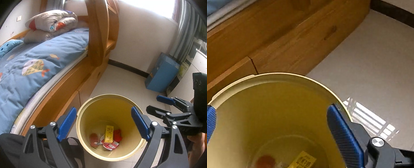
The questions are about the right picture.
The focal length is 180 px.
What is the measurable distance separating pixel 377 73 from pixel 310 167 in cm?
42.3

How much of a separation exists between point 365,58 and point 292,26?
36.8 cm

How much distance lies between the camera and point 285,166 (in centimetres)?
46.9

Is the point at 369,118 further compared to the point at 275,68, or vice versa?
the point at 369,118

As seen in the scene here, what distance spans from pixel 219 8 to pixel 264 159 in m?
0.43

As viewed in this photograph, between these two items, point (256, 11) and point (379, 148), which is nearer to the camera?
point (379, 148)

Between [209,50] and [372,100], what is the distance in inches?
20.85

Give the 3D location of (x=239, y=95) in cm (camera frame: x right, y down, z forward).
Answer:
(-14.1, 2.6, 33.9)

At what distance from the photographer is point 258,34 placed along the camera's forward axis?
41.9 centimetres

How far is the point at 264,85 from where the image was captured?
0.34 m

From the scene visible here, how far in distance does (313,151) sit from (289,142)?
0.08m

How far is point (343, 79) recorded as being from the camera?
66.3 cm

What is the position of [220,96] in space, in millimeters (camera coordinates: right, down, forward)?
(-173, 28, 314)

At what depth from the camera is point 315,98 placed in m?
0.34

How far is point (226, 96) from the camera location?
1.052 feet

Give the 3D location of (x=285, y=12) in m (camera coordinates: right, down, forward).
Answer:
(-0.063, -0.191, 0.448)

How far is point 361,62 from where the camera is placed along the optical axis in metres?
0.70

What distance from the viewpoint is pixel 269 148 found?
503 millimetres

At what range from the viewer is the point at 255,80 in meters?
0.34

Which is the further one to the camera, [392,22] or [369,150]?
[392,22]

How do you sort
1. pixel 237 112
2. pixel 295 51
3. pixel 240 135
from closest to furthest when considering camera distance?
pixel 237 112, pixel 240 135, pixel 295 51

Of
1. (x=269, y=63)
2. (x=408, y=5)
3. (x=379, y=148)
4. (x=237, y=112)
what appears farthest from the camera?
(x=408, y=5)

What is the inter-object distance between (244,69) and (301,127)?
222 mm
